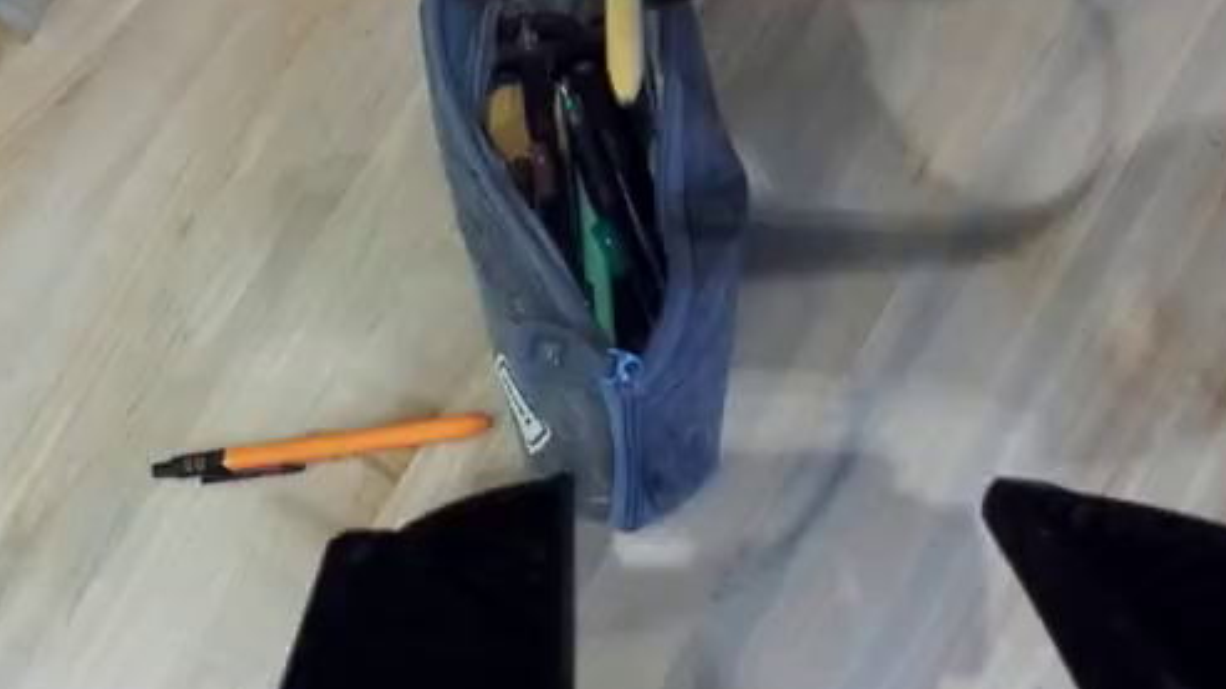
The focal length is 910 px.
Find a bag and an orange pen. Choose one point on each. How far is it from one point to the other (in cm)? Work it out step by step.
Bag: at (615, 409), depth ≈ 29.9 cm
Orange pen: at (267, 458), depth ≈ 38.3 cm
Gap across the image ≈ 14.5 cm
Depth gap = 38.3 − 29.9 = 8.4 cm
Straight-line distance = √(gap across the image² + depth gap²) = √(14.5² + 8.4²) = 16.8 cm
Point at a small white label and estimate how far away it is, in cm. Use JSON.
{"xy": [530, 429], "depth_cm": 33.6}
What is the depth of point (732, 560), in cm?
37.3
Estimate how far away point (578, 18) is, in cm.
37.7
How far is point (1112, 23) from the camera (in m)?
0.389
